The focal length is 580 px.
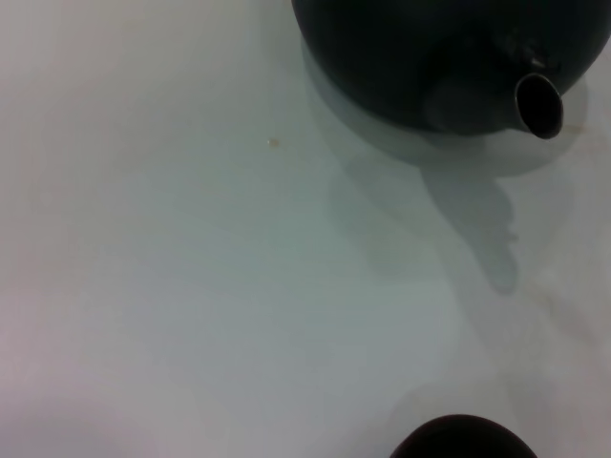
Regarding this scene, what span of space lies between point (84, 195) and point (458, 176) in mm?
155

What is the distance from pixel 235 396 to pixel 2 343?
0.255 feet

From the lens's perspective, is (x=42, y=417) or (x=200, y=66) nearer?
(x=42, y=417)

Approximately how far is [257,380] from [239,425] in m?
0.016

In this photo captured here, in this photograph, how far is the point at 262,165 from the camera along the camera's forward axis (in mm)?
239

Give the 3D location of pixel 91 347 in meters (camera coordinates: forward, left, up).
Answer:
(0.195, 0.074, -0.039)

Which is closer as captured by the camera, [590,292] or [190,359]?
[190,359]

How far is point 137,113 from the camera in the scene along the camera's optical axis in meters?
0.240

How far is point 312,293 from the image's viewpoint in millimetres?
217

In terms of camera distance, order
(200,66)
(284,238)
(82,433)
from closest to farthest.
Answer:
(82,433) < (284,238) < (200,66)

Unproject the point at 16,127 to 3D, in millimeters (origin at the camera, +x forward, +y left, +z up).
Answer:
(228, 115, 40)

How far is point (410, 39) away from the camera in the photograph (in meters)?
0.189

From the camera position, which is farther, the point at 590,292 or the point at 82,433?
the point at 590,292

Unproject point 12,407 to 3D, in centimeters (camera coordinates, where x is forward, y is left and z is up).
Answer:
(18.3, 9.4, -5.6)

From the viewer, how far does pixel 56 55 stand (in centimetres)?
24.6

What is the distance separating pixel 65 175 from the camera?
0.222 m

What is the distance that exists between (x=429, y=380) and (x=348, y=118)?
11.8 cm

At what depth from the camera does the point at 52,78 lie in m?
0.241

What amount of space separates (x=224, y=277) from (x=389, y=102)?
0.089 metres

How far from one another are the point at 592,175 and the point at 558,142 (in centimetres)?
2.1

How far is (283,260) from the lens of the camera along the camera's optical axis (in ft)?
0.726

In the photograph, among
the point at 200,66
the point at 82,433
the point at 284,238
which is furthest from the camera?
the point at 200,66

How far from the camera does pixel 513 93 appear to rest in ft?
0.516
